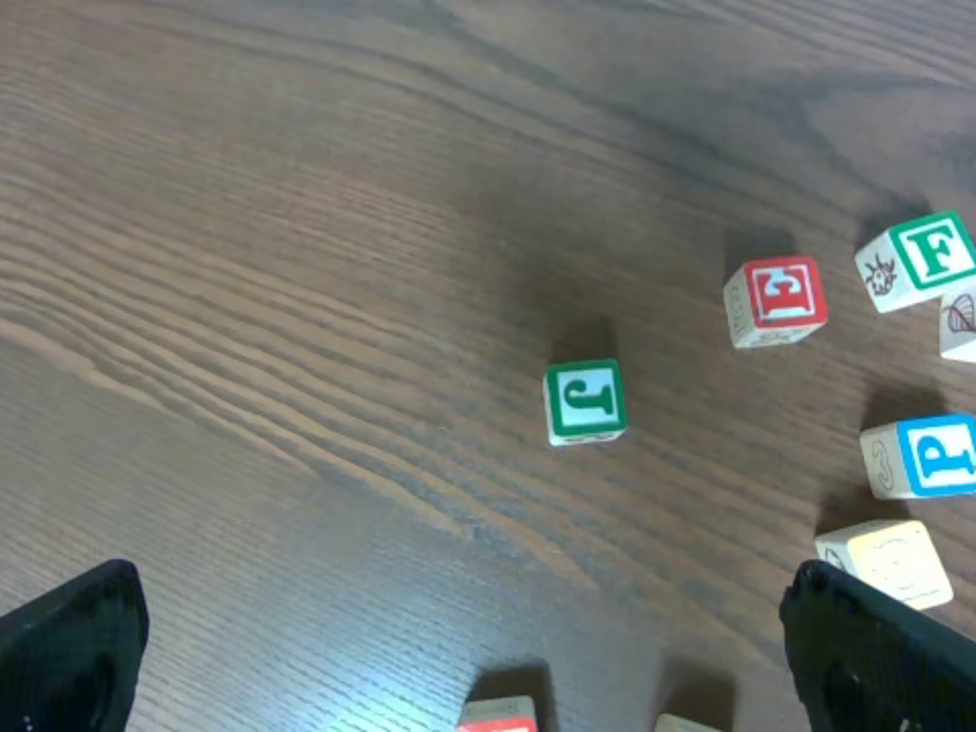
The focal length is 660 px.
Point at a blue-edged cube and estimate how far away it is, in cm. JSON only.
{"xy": [926, 454], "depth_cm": 25.3}
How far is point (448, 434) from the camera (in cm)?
30.2
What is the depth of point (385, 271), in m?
0.323
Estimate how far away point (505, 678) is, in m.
0.277
